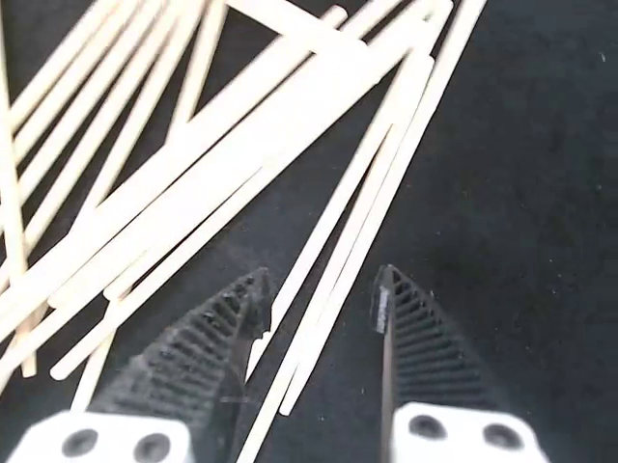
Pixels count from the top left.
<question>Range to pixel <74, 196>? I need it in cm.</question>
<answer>about 17.2 cm</answer>
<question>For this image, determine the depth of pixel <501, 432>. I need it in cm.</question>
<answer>about 7.4 cm</answer>
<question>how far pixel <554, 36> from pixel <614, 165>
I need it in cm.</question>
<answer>about 5.8 cm</answer>
